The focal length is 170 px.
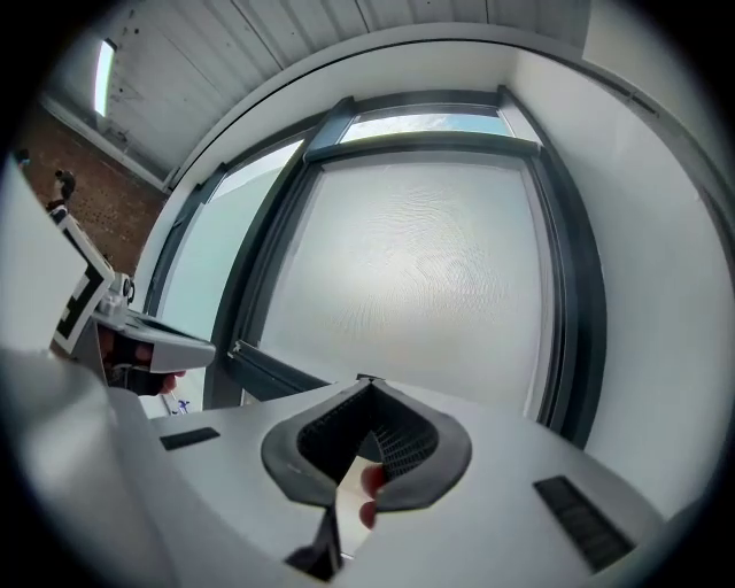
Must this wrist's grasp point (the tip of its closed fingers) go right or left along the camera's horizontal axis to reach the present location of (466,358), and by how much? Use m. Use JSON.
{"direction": "right", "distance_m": 0.219}

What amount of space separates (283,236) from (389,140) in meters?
0.484

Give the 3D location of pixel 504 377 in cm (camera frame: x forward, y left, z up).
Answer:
(30.0, -29.4, -18.4)

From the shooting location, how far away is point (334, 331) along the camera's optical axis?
445mm

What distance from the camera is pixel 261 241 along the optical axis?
508mm

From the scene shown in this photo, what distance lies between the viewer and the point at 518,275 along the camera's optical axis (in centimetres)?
34.5

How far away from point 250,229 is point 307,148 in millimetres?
417

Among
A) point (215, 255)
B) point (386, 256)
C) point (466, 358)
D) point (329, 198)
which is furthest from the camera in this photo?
point (215, 255)

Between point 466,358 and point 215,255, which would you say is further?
point 215,255

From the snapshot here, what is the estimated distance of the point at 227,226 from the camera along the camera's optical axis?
0.806 m

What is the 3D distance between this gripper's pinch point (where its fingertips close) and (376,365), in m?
0.311

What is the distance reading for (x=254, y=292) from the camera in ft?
1.586

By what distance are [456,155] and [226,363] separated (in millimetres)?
1001

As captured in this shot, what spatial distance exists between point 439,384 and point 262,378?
443 millimetres

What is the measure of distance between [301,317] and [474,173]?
28.03 inches

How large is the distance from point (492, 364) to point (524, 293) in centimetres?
18.5

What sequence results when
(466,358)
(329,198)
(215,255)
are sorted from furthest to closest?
(215,255) > (329,198) > (466,358)

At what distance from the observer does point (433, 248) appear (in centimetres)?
42.7

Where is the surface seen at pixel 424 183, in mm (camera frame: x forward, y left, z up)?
(492, -176, 356)

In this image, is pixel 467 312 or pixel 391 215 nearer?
pixel 467 312

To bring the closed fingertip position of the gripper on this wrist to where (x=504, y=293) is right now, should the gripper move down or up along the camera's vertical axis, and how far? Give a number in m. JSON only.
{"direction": "up", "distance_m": 0.053}

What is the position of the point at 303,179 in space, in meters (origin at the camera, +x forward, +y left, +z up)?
(0.574, 0.254, 0.437)

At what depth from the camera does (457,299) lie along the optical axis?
37.9 cm

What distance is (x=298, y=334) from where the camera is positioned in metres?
0.474

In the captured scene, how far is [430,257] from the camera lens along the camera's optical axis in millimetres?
423

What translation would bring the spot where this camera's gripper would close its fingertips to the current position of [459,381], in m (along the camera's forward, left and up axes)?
(0.223, -0.203, -0.140)
